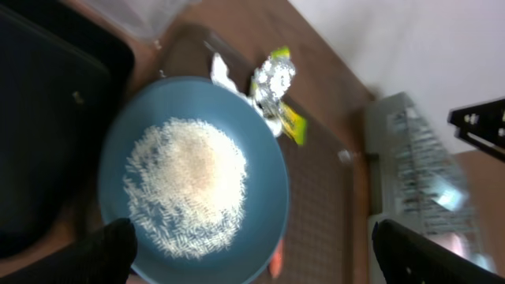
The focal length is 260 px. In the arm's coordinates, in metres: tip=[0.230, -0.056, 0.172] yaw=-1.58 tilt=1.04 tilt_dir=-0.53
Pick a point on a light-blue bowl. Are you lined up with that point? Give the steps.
Light-blue bowl: at (186, 98)
Going straight down, the gripper lands at: (122, 238)
Offset right in the picture ≈ 0.031 m
Offset up in the picture ≈ 0.140 m
Picture right, in the arm's axes = (cos(yaw), sin(yaw)) = (cos(-1.58), sin(-1.58)) = (-0.009, -1.000)
Picture up, in the arm's axes = (-sin(yaw), cos(yaw)) = (1.000, -0.009)
Move = offset right × picture right + offset up × picture up = 0.031 × (-0.009, -1.000) + 0.140 × (1.000, -0.009) = (0.140, -0.032) m
Target = tip + move = (0.230, -0.056) + (0.140, -0.032) = (0.370, -0.088) m
Length of the move = √(0.140² + (-0.032)²) = 0.144 m
Lined up (within 0.02 m)? 0.144 ≥ 0.02, so no
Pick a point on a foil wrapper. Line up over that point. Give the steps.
Foil wrapper: at (272, 77)
Going straight down, the gripper lands at: (122, 238)
Offset right in the picture ≈ 0.151 m
Offset up in the picture ≈ 0.219 m
Picture right, in the arm's axes = (cos(yaw), sin(yaw)) = (cos(-1.58), sin(-1.58)) = (-0.009, -1.000)
Picture up, in the arm's axes = (-sin(yaw), cos(yaw)) = (1.000, -0.009)
Move = offset right × picture right + offset up × picture up = 0.151 × (-0.009, -1.000) + 0.219 × (1.000, -0.009) = (0.218, -0.153) m
Target = tip + move = (0.230, -0.056) + (0.218, -0.153) = (0.448, -0.209) m
Length of the move = √(0.218² + (-0.153)²) = 0.266 m
Lined up already (within 0.02 m)? 0.266 ≥ 0.02, so no
